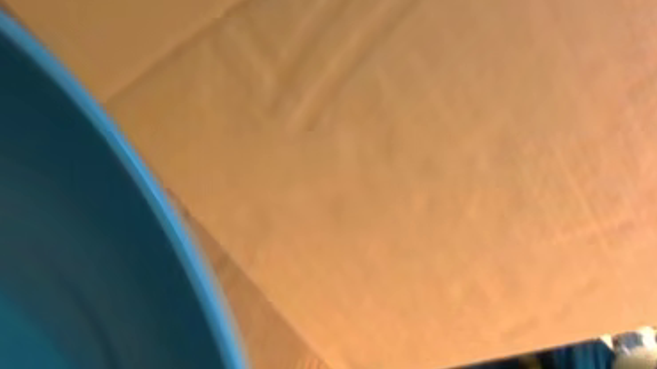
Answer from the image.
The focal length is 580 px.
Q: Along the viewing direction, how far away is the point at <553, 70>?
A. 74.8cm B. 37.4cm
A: B
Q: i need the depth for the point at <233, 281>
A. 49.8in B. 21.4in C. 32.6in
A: B
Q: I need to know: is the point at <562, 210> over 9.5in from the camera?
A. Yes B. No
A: A
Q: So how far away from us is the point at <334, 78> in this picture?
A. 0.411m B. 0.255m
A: A
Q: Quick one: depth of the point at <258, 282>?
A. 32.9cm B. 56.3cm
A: B
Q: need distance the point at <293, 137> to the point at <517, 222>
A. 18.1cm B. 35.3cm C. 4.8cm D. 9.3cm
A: A
